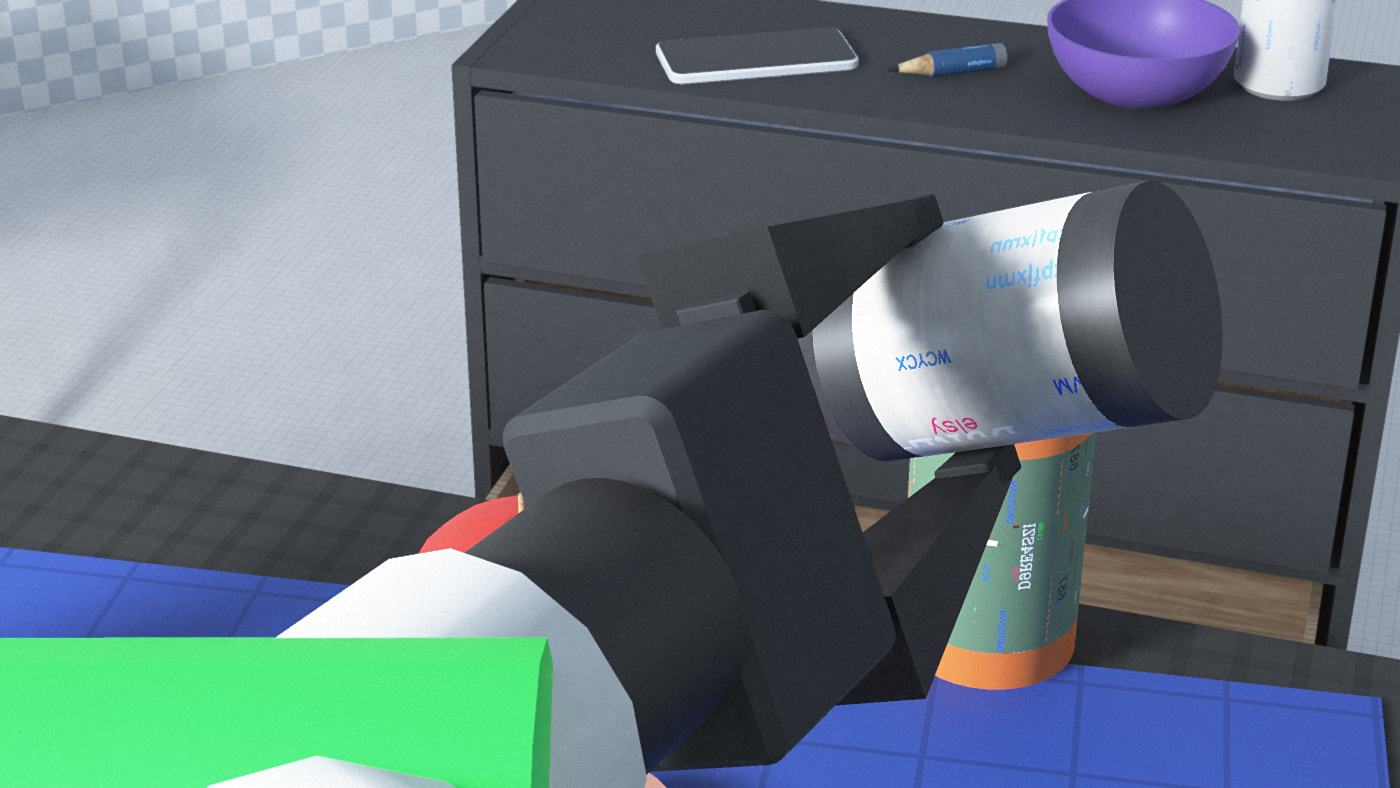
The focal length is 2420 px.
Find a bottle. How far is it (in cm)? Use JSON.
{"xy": [1026, 329], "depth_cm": 57.8}
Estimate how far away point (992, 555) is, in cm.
78.7
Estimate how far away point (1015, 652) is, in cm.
80.7
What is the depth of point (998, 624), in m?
0.801
